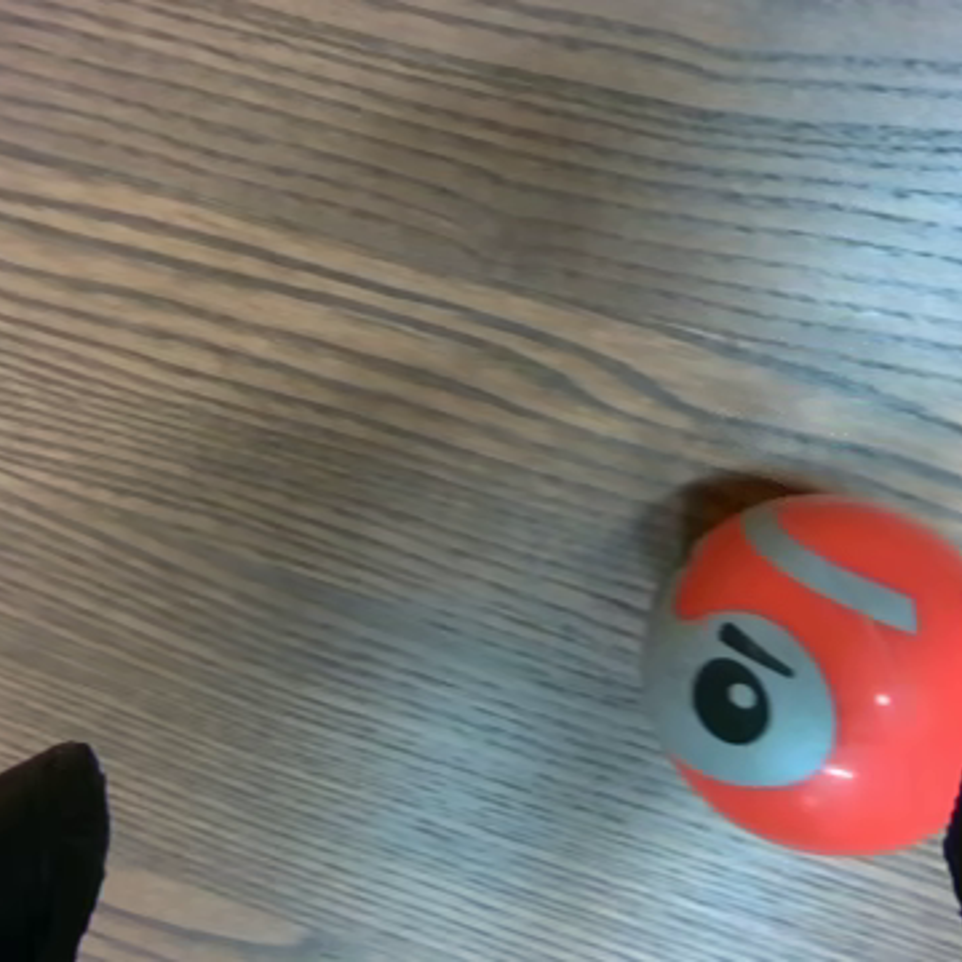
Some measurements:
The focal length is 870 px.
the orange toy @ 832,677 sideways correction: 4.2 cm right
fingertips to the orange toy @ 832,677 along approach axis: 2.6 cm
